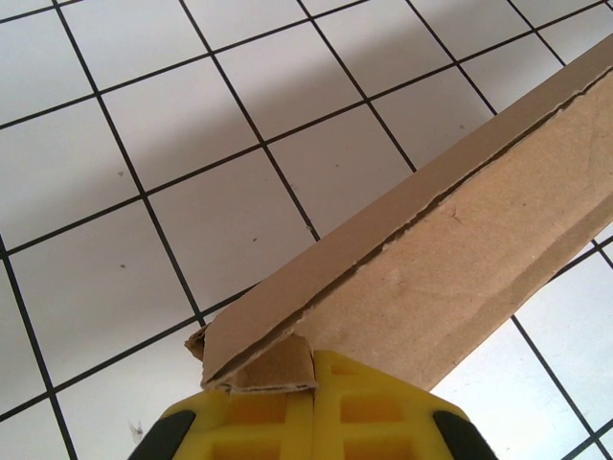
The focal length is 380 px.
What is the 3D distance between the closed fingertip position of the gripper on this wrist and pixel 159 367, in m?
0.19

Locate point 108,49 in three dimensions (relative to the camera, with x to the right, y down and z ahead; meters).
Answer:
(-0.166, -0.155, 0.318)

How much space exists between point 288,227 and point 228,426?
0.23m

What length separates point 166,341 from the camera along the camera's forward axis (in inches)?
9.89

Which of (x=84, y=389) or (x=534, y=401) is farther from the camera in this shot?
(x=534, y=401)

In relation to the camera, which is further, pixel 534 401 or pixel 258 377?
pixel 534 401

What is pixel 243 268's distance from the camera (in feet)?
0.89

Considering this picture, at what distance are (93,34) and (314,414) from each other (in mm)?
375

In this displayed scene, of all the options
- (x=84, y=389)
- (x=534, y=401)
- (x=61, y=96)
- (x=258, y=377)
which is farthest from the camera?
(x=61, y=96)

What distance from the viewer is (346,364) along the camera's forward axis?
0.08 metres

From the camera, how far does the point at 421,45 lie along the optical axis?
352 mm

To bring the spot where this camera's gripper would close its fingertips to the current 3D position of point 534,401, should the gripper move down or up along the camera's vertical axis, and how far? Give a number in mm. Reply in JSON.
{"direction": "down", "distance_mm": 83}

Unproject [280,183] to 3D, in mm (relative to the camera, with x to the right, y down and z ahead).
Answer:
(-19, -38, 294)

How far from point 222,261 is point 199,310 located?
0.04 m

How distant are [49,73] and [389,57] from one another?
0.29m

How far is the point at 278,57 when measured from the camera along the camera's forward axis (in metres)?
0.33

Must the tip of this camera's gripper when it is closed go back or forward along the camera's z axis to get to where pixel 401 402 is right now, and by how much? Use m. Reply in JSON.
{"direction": "back", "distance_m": 0.025}

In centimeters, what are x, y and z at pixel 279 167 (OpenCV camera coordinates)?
(-2.0, -5.1, 29.9)

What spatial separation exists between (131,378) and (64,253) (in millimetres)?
99

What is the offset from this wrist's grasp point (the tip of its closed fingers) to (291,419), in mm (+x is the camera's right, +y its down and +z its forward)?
(-4, -3, -32)

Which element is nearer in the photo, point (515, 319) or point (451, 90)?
point (515, 319)

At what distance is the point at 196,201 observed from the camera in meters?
0.28

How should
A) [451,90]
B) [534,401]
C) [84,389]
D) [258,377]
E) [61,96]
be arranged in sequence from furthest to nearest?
[451,90] > [61,96] > [534,401] > [84,389] > [258,377]

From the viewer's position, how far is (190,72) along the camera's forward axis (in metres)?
0.32

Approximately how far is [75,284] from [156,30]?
0.742 feet

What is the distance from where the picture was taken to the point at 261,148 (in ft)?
0.99

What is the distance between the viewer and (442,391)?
0.842 feet
